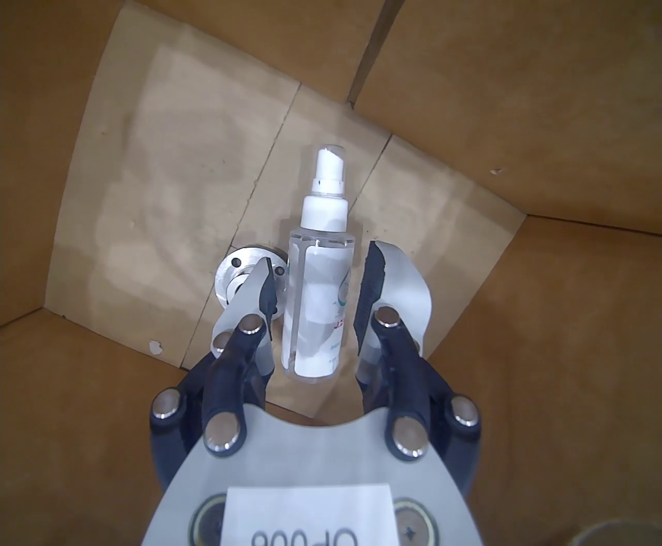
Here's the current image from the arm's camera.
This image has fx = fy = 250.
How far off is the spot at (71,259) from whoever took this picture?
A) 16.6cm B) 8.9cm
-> A) 16.6cm
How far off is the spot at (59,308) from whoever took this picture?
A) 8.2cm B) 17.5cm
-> B) 17.5cm
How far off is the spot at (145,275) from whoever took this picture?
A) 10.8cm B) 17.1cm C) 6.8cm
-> B) 17.1cm
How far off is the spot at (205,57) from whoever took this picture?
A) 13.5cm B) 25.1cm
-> A) 13.5cm
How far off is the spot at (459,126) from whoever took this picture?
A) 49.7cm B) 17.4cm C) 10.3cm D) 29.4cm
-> C) 10.3cm
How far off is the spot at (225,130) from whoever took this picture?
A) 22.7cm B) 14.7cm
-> B) 14.7cm
